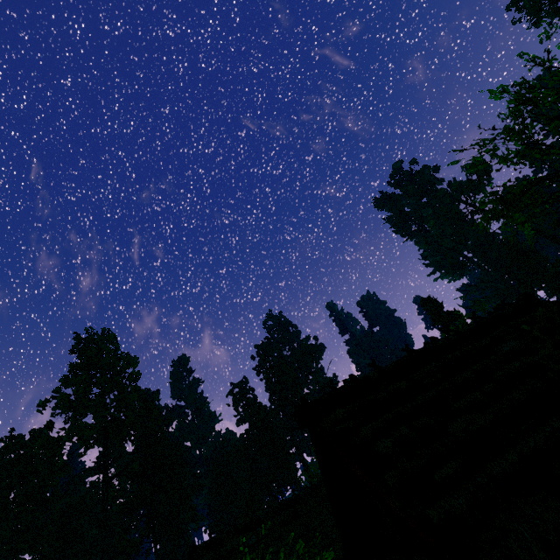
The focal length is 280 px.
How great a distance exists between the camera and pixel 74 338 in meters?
61.1

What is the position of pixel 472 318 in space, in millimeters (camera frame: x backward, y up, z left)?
(-12680, -1724, -8697)

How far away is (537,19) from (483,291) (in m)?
58.4

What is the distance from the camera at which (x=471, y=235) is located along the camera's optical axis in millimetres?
72250

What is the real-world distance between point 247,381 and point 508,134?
6713 cm

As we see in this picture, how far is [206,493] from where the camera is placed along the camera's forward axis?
237 ft

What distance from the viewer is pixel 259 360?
239ft

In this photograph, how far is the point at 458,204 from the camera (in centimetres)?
7294

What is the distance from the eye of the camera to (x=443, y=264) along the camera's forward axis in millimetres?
75875

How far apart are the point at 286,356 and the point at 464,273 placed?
53.5 meters

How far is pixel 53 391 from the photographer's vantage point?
5072 cm

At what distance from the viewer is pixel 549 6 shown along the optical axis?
51000 millimetres

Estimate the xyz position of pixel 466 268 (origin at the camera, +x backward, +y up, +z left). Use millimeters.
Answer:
(-76188, 3214, -50831)

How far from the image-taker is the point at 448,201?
217 feet

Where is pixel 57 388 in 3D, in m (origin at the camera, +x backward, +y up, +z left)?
(-52.84, -20.56, 42.03)
